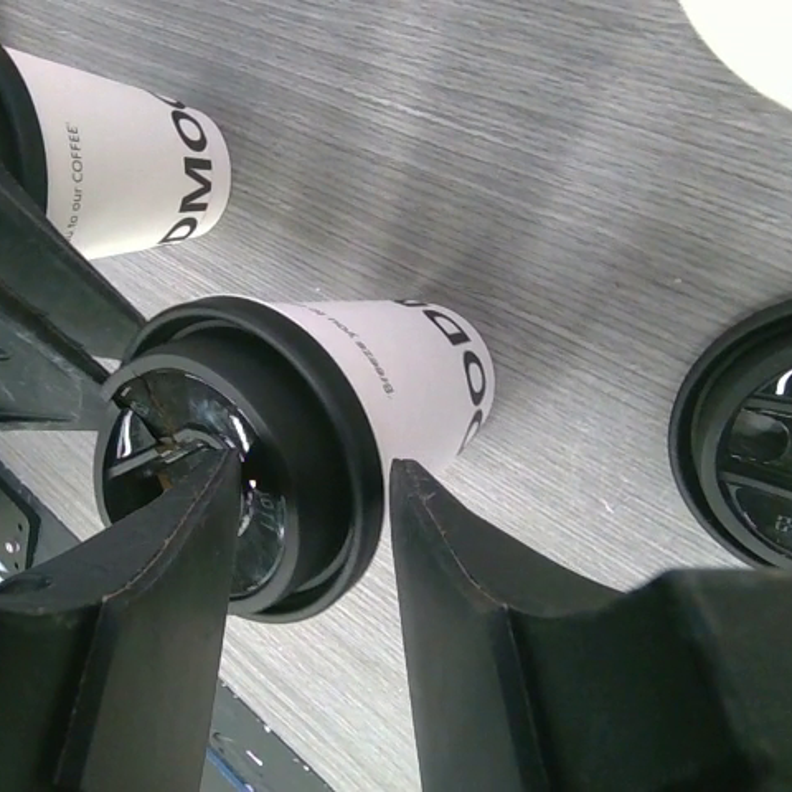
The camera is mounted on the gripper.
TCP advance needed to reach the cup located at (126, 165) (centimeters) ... 14.0
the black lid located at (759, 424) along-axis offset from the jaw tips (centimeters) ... 2.8
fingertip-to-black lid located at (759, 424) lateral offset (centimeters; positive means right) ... 12.6
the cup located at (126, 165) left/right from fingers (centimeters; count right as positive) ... -7.3
